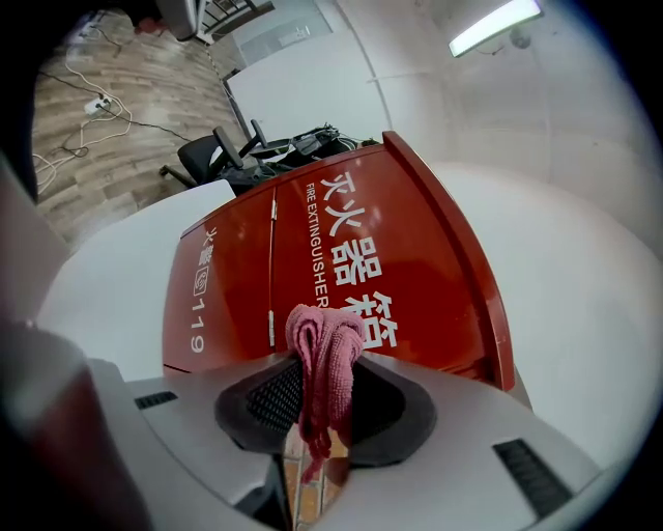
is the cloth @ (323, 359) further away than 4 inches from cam No
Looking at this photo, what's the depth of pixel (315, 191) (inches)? 8 inches or so.
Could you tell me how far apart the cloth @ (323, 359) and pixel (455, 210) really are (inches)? About 7 inches, straight-line.
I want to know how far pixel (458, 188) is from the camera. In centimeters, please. 90 centimeters.
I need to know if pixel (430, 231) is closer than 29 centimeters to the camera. Yes
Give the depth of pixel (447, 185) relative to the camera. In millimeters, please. 1027 millimeters, roughly.
